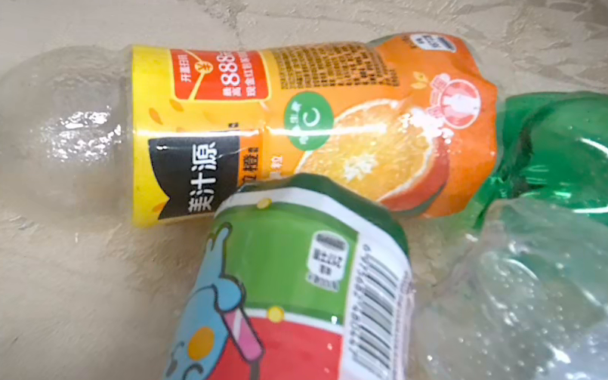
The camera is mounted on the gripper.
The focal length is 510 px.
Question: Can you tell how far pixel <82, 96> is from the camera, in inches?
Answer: 6.2 in

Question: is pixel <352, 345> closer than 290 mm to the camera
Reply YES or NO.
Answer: YES

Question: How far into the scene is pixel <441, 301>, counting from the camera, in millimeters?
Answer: 155 mm

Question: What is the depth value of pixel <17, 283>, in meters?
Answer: 0.167 m

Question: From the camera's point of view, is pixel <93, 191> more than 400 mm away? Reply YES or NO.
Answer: NO

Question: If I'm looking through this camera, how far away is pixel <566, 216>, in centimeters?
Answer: 16.1 cm

